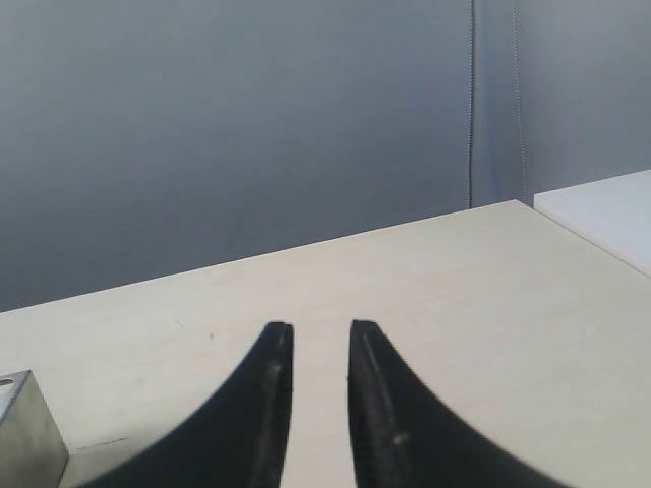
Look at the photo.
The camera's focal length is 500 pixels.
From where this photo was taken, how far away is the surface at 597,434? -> 349 mm
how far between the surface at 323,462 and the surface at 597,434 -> 191 mm
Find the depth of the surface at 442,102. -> 827 mm
